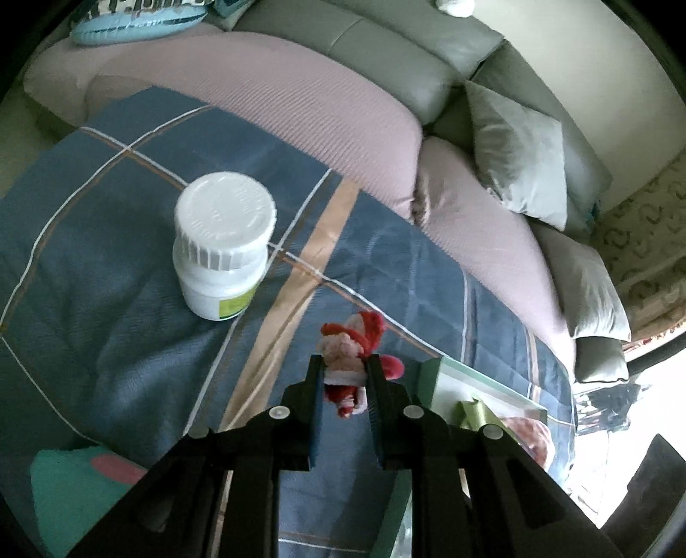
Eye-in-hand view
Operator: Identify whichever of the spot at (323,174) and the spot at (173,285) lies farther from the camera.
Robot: The spot at (323,174)
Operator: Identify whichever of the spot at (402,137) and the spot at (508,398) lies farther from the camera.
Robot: The spot at (402,137)
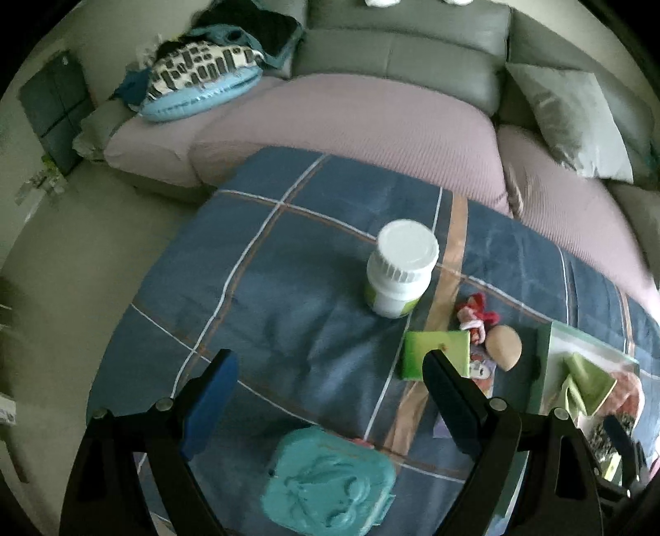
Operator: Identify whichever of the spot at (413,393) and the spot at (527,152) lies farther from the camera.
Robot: The spot at (527,152)
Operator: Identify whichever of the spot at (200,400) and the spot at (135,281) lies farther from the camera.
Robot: The spot at (135,281)
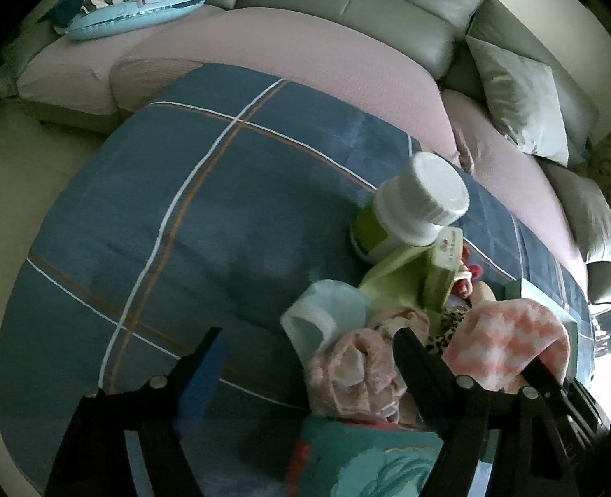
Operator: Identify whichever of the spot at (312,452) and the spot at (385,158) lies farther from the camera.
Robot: The spot at (385,158)
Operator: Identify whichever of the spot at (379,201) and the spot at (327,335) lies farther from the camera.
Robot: The spot at (379,201)
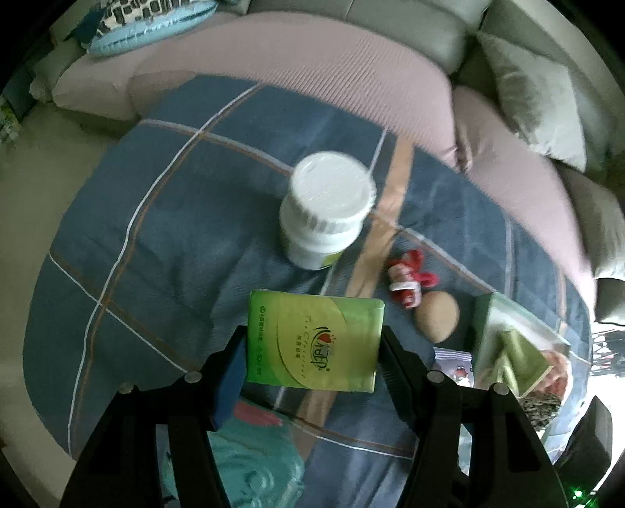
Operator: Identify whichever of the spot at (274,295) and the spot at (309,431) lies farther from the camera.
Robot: The spot at (309,431)
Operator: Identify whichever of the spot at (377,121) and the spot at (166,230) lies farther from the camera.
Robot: The spot at (377,121)
